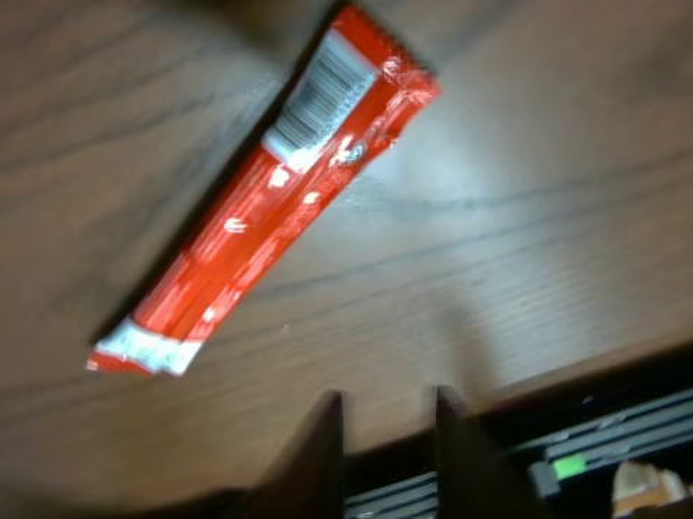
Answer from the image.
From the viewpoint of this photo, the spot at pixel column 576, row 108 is 5.3 in away.
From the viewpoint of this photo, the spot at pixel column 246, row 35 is 4.6 in away.
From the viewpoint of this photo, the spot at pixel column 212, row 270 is 6.0 in away.
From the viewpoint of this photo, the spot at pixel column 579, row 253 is 6.9 in away.
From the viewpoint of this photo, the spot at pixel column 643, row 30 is 4.8 in away.
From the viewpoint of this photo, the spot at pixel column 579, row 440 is 9.3 in away.
